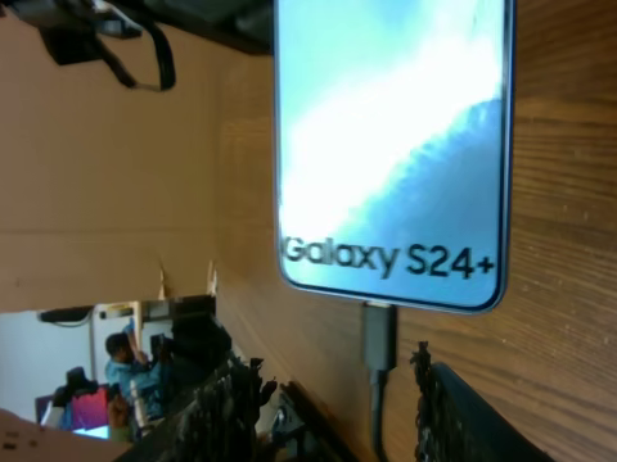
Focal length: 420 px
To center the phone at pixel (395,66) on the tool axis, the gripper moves 0.6 in right and 2.5 in up.
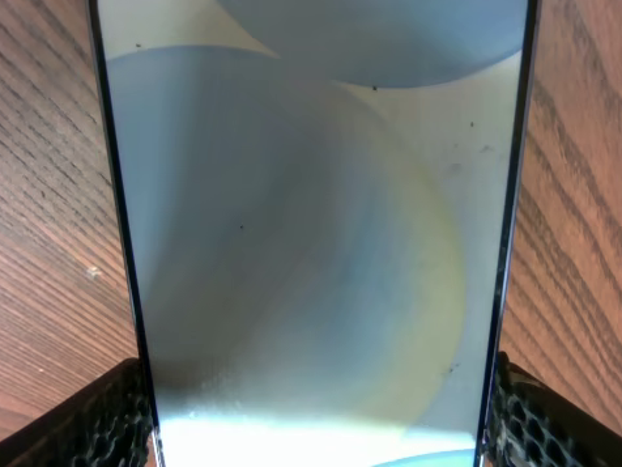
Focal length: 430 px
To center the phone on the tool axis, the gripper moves 0.0 in left and 2.3 in up.
